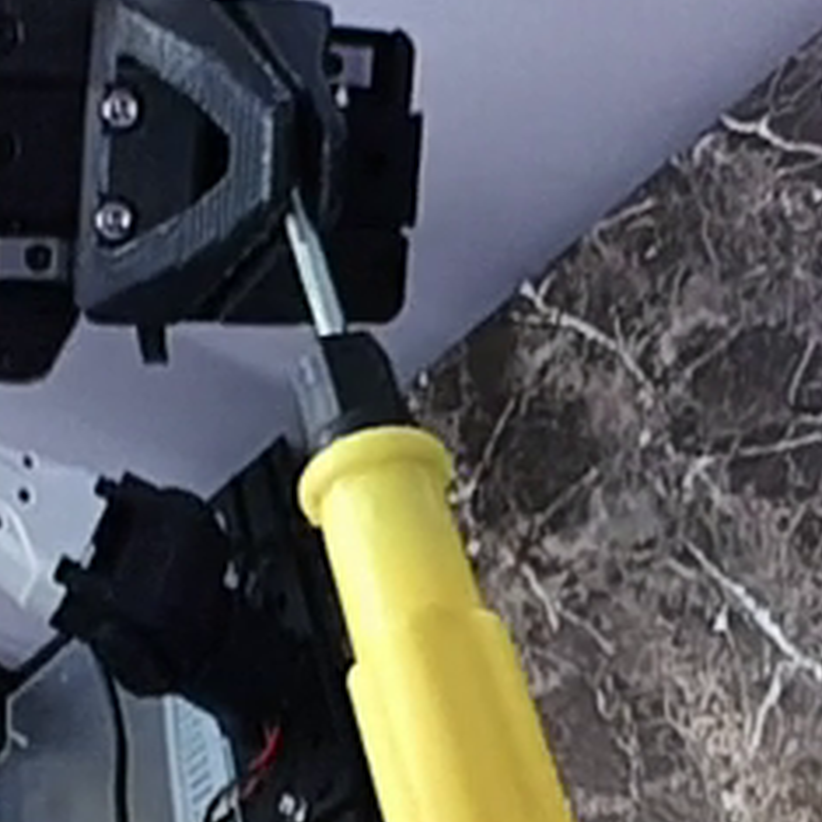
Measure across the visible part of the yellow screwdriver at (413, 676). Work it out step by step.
Actual size ≈ 1.8 cm
Endpoints: (352, 695), (512, 646)
Size in pixels = √((512 - 352)² + (695 - 646)²) = 167 px
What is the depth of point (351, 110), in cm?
26.6
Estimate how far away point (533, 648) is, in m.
0.535
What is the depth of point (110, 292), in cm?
21.6
